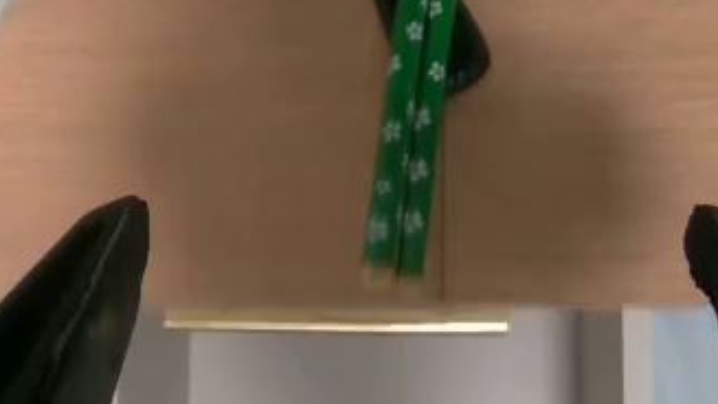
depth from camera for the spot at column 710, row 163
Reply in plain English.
As far as I can tell, the spot at column 710, row 163 is 180 mm from the camera.

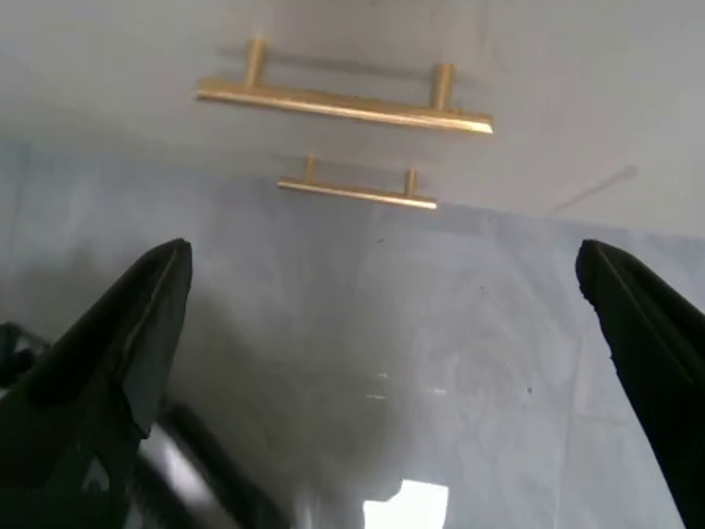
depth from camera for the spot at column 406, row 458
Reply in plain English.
As far as I can tell, the spot at column 406, row 458 is 644 mm from the camera.

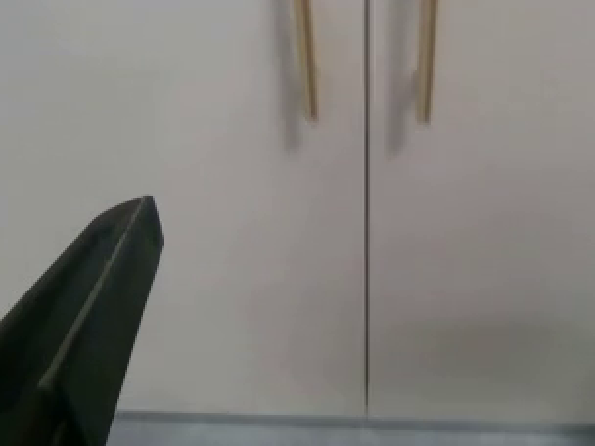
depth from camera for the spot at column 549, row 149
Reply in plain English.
As far as I can tell, the spot at column 549, row 149 is 427 mm from the camera.

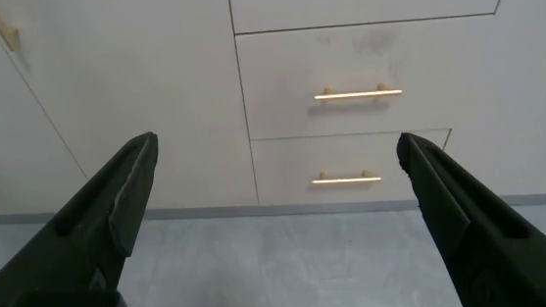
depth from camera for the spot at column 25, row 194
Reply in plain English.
As far as I can tell, the spot at column 25, row 194 is 691 mm from the camera.

